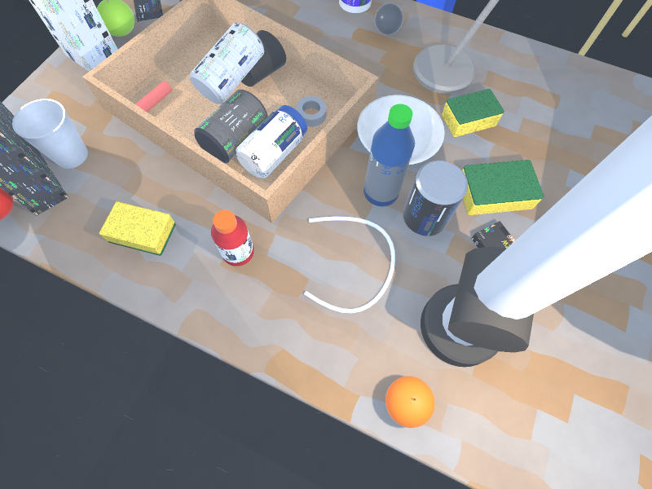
Determine the additional camera distance of the surface at (296, 452) over the sponge near (472, 112). Say it as you would aloud.
Sixty centimetres.
Along the viewing direction, how far away is the can near (230, 125)? Say it as you would aloud.
Sixty-eight centimetres.
Need depth of the bottle near (231, 238) from the camera. Say it as you would aloud.
Fifty-nine centimetres.
Of the surface at (416, 485) and the surface at (433, 141), which is a longer way from the camera?
The surface at (416, 485).
hey which is further back, the surface at (577, 131) or the surface at (161, 214)
The surface at (577, 131).
